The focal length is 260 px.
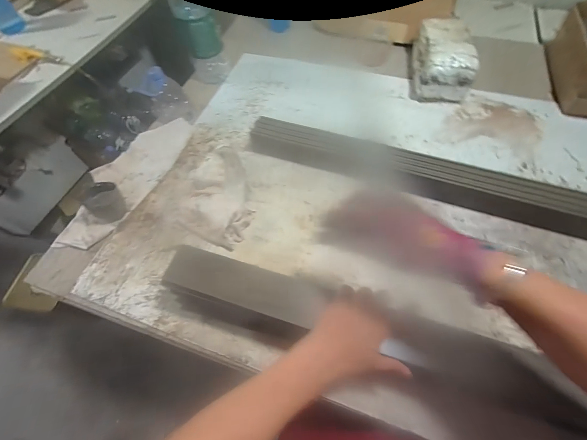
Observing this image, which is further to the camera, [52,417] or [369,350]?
[52,417]

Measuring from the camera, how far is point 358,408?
0.404 meters

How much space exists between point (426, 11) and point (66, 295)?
121.1 cm

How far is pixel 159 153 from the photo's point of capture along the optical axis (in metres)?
0.676

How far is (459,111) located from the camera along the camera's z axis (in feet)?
2.376

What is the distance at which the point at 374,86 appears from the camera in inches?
31.26

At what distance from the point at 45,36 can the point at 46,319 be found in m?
1.414

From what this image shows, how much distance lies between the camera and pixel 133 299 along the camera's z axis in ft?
1.636

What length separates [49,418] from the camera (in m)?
1.318

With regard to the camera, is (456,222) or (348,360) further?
(456,222)

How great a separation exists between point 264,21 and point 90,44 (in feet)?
2.357

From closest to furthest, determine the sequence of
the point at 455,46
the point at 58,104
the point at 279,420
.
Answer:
the point at 279,420 < the point at 455,46 < the point at 58,104

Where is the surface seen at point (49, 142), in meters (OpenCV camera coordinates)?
(-1.154, -0.368, 1.251)

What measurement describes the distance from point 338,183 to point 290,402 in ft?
1.452

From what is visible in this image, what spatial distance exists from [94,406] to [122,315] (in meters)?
1.240

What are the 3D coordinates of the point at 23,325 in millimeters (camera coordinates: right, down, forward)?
(-1515, 594, 1485)

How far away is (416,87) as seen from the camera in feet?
2.425

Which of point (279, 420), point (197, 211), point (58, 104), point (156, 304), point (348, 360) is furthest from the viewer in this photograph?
point (58, 104)

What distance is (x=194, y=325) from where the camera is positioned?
46.6 centimetres

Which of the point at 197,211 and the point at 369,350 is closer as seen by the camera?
the point at 369,350

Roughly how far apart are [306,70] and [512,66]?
26.10 inches

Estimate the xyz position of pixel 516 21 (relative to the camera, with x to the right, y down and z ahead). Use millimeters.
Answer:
(824, -731, 976)

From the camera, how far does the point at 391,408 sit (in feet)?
1.314
